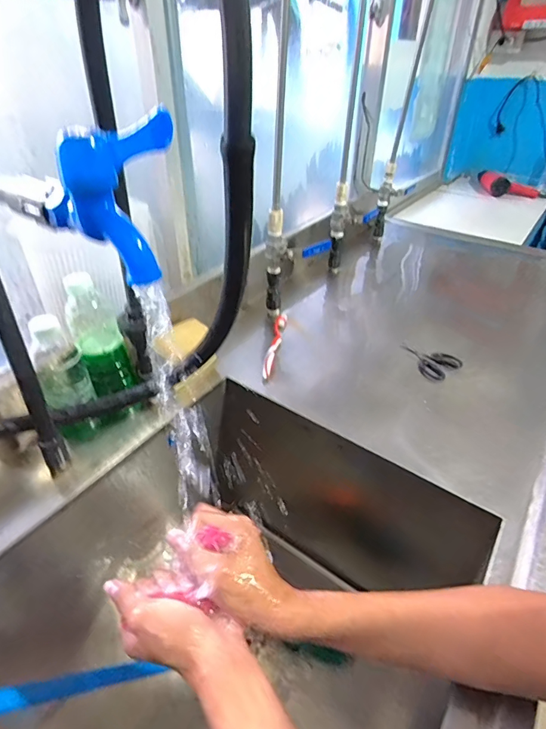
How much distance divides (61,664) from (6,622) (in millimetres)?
279

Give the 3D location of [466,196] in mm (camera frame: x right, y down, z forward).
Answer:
(790, -687, 1697)

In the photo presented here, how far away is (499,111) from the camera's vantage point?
1659 mm

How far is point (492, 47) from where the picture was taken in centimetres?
156.3

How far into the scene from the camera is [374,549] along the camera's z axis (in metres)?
0.768

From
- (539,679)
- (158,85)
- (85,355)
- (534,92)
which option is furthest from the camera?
(534,92)

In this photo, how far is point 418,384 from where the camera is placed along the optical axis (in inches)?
26.96

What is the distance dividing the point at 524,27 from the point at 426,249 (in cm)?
101.3

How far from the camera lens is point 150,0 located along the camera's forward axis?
0.564m

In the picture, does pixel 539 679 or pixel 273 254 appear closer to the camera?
pixel 539 679

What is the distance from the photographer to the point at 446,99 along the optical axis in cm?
159.7

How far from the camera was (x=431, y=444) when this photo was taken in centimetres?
58.8

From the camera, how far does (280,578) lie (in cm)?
37.9

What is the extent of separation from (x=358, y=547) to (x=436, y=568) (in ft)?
0.433

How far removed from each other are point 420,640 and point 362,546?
1.427 feet

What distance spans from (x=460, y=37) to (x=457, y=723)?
76.25 inches

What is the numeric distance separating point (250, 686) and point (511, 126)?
206.9 centimetres

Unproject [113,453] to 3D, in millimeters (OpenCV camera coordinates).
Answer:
(-240, 133, 647)

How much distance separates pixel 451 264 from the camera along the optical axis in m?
1.216

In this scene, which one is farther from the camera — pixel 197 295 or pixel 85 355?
pixel 197 295

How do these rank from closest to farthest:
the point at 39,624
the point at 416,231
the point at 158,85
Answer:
the point at 158,85 < the point at 39,624 < the point at 416,231

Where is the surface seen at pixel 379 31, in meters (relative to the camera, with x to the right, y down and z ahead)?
(0.268, -0.836, 1.024)

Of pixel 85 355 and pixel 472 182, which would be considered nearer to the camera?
pixel 85 355
